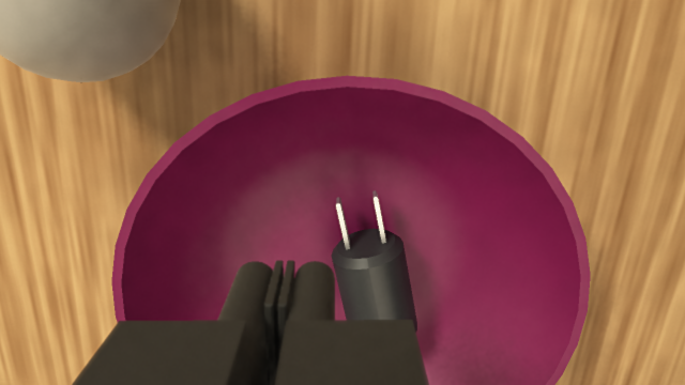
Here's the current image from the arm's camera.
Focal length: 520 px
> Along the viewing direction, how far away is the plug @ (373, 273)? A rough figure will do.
about 17 centimetres
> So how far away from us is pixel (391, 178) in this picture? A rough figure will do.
about 19 centimetres
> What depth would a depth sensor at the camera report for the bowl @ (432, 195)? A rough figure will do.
about 19 centimetres
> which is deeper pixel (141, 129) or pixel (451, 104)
pixel (141, 129)
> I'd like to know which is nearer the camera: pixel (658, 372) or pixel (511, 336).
pixel (511, 336)
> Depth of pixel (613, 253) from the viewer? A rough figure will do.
about 20 centimetres
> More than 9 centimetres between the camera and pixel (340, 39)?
yes
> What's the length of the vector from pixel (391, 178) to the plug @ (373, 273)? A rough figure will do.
about 4 centimetres
